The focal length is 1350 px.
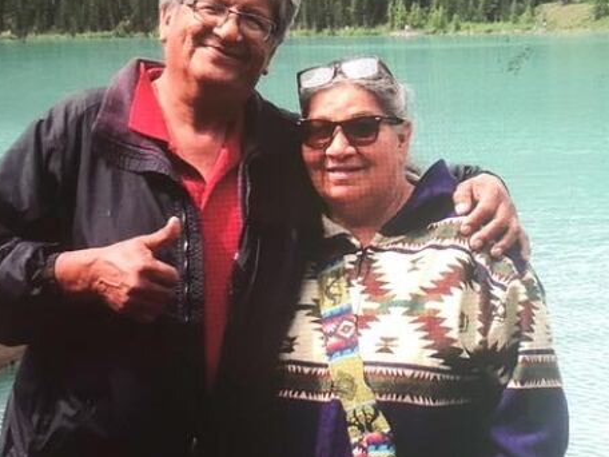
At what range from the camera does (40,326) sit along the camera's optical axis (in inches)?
80.8

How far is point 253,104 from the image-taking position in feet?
7.07

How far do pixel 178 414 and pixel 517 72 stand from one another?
50828 millimetres

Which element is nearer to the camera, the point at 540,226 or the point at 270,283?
the point at 270,283

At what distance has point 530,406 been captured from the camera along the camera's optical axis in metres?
2.06

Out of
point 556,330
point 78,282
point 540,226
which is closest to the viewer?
point 78,282

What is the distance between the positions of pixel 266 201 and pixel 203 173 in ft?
0.35

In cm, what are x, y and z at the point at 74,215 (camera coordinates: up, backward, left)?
(2, -208, 35)

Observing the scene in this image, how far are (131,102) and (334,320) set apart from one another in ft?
1.51

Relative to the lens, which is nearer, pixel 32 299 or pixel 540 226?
pixel 32 299

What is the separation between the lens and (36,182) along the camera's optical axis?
2.04 meters

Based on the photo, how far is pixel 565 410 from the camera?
6.90 ft

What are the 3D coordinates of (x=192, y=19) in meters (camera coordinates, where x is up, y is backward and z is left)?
(0.32, -2.10, 0.17)

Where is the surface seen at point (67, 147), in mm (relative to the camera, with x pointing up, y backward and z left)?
(122, -2050, 356)

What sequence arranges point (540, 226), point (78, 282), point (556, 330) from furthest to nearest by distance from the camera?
point (540, 226) → point (556, 330) → point (78, 282)

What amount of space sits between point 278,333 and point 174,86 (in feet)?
1.38

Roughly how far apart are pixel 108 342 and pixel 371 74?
0.58 meters

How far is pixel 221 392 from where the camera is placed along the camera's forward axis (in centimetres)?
208

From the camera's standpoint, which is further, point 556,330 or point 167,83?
point 556,330

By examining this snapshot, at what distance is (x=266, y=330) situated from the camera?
207 centimetres

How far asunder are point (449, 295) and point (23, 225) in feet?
2.13

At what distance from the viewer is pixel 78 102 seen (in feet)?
6.85

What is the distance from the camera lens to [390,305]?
80.3 inches
